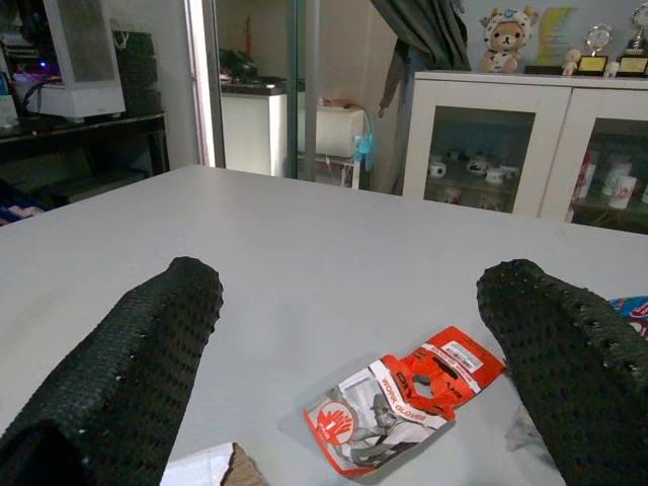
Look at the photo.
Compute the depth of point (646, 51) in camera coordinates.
101.4 cm

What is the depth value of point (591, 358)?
7.0 cm

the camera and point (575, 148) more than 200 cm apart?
No

